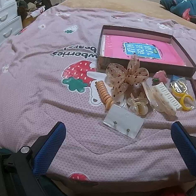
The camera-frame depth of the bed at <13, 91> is 0.271 m.
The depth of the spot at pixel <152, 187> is 0.187 m.
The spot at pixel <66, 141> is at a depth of 0.208 m.
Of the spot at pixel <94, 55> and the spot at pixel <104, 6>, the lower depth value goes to the spot at pixel <94, 55>.
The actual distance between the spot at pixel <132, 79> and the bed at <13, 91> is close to 0.284 m.
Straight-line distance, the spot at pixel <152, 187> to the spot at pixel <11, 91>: 0.377 m.
